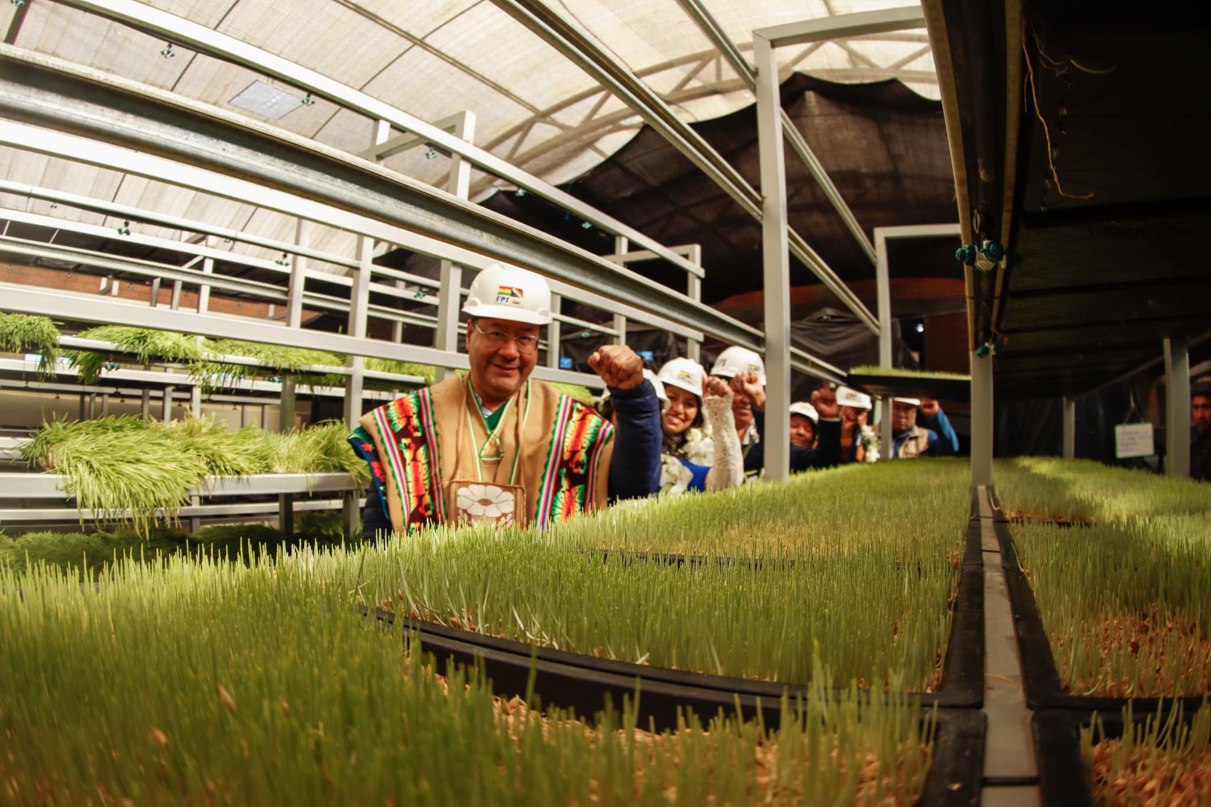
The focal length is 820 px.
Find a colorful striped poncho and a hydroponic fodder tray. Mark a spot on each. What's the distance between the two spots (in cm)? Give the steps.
Colorful striped poncho: pixel (453, 440), depth ~ 215.7 cm
Hydroponic fodder tray: pixel (724, 686), depth ~ 79.3 cm
Offset across the image ~ 54.7 cm
Depth offset = 215.7 - 79.3 = 136.4 cm
Straight-line distance = sqrt(offset across the image**2 + depth offset**2) = sqrt(54.7**2 + 136.4**2) = 147.0 cm
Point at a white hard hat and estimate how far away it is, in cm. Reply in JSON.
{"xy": [510, 295], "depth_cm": 209.8}
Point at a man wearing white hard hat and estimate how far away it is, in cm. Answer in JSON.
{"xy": [508, 428], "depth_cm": 221.4}
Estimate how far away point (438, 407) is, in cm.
217.9
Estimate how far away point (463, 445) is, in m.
2.161
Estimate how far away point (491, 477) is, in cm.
218.4
